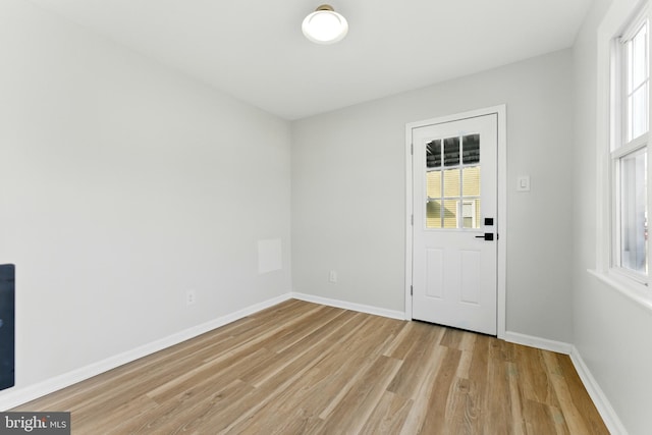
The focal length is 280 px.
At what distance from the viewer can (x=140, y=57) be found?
2.29 meters

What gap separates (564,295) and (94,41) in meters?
4.07

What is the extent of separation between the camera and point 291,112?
11.7ft

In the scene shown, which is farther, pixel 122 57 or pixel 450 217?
pixel 450 217

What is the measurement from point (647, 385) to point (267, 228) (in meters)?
3.16

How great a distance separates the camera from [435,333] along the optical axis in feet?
8.73

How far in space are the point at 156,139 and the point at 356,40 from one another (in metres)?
1.82

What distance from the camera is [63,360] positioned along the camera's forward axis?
6.09 feet

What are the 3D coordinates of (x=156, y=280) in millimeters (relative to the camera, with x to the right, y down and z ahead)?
(-1441, 537, 2383)

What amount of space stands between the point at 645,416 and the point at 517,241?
145 cm

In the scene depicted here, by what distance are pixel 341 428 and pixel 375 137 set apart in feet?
8.88

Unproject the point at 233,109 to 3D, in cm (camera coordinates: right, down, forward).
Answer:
(-101, -118, 307)

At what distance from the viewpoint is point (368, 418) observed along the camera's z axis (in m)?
1.57

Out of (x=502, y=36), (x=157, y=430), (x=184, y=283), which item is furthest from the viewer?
(x=184, y=283)

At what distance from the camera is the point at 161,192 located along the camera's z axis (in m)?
2.42

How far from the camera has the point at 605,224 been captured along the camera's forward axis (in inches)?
65.0

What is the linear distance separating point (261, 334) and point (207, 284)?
73 centimetres

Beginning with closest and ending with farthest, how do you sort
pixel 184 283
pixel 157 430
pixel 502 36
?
pixel 157 430 → pixel 502 36 → pixel 184 283

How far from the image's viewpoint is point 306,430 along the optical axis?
147cm

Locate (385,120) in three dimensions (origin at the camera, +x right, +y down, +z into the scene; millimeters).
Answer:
(665, -1079, 3127)

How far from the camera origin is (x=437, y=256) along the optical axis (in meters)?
2.84

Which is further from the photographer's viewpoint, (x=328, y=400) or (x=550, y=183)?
(x=550, y=183)

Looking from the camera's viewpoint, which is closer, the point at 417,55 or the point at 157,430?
the point at 157,430
